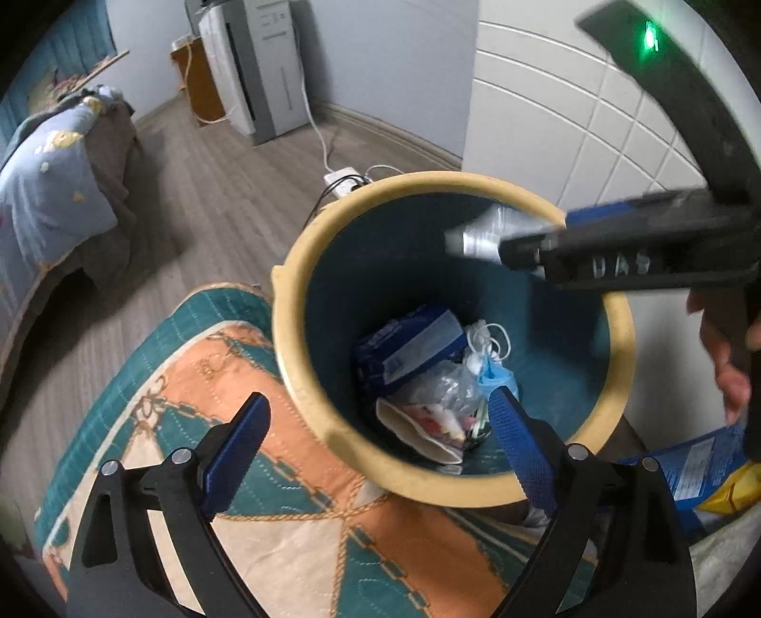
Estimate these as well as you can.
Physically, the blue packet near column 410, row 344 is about 13.6 cm in length.
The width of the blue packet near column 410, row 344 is 7.1 cm.
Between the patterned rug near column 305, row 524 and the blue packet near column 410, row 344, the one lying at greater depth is the blue packet.
